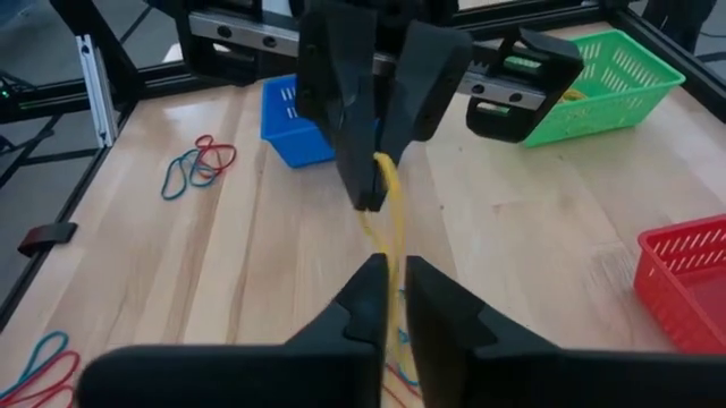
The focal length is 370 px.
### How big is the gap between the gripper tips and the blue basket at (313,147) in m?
0.307 m

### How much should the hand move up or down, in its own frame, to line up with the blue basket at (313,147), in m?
down 0.026 m

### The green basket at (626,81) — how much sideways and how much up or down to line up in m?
right 0.277 m, up 0.043 m

